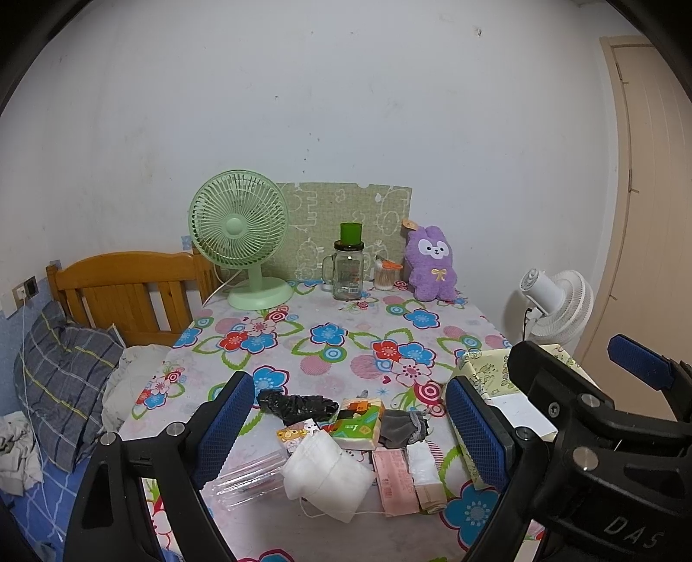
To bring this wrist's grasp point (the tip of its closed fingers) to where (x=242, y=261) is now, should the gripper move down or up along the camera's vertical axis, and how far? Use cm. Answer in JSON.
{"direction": "up", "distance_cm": 12.2}

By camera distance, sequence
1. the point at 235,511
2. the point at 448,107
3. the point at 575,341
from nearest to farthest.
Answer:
the point at 235,511, the point at 448,107, the point at 575,341

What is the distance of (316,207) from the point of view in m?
0.698

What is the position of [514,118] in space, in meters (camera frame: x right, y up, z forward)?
(0.544, 0.606, 0.591)

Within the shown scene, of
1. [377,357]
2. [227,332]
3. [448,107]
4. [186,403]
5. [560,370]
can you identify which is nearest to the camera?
[560,370]

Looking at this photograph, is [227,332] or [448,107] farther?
[448,107]

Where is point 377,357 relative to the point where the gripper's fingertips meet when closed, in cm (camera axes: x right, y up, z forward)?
(5.0, -6.3, 33.3)

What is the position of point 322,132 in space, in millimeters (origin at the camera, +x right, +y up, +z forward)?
(-71, 452, 603)

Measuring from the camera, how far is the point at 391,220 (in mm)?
732

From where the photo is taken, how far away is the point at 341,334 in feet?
1.728

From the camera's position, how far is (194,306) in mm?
772

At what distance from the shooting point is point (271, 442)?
294mm

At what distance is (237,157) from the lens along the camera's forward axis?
60.5cm

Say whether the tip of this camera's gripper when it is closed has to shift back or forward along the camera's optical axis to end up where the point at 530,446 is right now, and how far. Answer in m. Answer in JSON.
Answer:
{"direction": "back", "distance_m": 0.072}

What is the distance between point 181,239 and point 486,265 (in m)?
0.986

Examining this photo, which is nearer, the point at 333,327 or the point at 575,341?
the point at 333,327

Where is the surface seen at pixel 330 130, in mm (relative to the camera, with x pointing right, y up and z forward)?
(-50, 457, 603)

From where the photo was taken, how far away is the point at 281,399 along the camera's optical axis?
31.5cm

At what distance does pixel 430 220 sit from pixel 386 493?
706 millimetres

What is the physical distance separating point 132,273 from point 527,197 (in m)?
1.364

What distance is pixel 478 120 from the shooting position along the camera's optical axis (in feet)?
1.974

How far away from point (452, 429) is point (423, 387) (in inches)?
3.59

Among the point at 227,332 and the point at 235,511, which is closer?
the point at 235,511

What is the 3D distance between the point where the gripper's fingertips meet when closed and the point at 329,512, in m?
0.191

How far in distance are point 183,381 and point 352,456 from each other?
0.300 m

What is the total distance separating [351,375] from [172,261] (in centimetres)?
64.1

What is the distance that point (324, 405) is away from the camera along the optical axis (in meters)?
0.325
